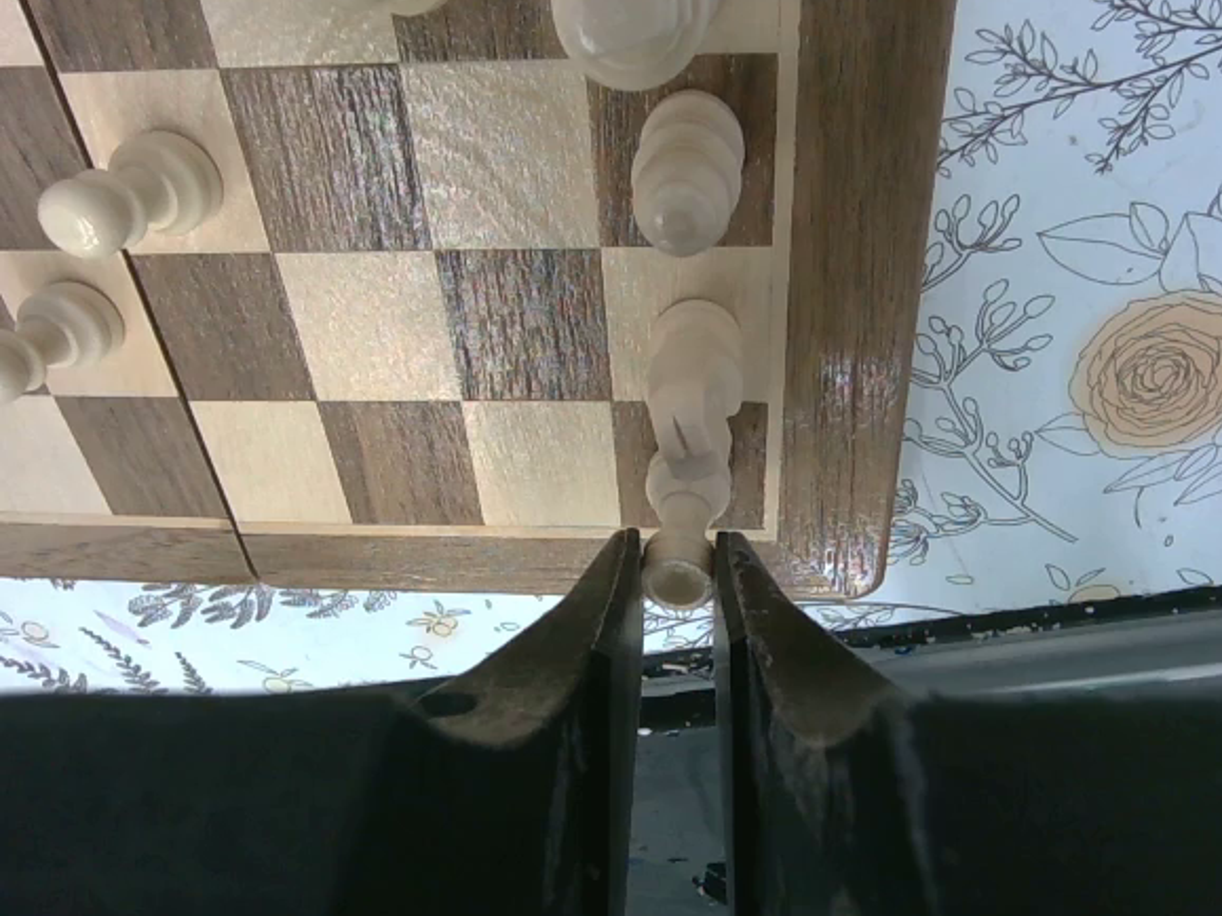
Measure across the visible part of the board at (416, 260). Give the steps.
True span ≈ 14.3 cm
Endpoints: (129, 259), (916, 264)
Span in pixels = √((916 − 129)² + (264 − 259)²) = 787 px
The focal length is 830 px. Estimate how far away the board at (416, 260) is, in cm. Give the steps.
Distance = focal length × true span / span in pixels = 830 × 14.3 / 787 = 15.1 cm
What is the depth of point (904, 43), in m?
0.125
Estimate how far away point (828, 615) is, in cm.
22.2
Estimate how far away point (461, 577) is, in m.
0.188
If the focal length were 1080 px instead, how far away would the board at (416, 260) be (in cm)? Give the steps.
Distance = focal length × true span / span in pixels = 1080 × 14.3 / 787 = 19.6 cm
